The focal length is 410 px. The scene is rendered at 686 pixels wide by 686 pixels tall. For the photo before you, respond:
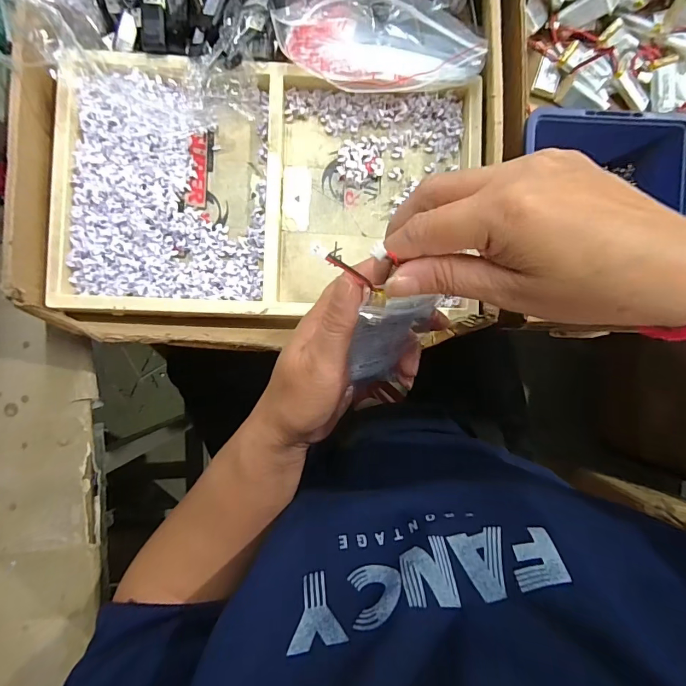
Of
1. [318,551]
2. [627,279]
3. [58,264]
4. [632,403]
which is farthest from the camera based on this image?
[632,403]

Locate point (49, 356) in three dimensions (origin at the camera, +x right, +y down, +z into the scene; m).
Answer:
(-0.237, 0.011, 0.330)

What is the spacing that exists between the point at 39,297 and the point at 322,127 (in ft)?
0.823

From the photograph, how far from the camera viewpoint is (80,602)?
1.064 feet

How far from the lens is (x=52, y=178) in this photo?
304mm

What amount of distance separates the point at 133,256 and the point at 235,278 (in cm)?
7.8

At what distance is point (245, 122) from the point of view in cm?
33.2

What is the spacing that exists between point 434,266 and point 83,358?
291 millimetres

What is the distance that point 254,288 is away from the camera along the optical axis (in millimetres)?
323

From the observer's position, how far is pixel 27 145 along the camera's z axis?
284mm

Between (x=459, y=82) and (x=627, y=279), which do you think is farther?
(x=459, y=82)

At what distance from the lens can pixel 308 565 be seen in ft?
0.759

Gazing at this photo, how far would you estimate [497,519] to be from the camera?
22.6cm

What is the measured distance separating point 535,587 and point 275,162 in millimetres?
314

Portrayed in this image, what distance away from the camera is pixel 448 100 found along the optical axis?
33.0 centimetres

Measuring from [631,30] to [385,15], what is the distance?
0.202 meters

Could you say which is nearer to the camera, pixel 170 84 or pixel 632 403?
pixel 170 84

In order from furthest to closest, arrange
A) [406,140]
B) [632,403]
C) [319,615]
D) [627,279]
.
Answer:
[632,403]
[406,140]
[319,615]
[627,279]

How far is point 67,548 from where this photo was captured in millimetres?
325

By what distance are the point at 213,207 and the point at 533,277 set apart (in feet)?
0.847

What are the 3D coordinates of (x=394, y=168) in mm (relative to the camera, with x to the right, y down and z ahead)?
(43, -144, 337)

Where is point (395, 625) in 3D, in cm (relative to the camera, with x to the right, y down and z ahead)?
(2.4, 13.0, 18.9)
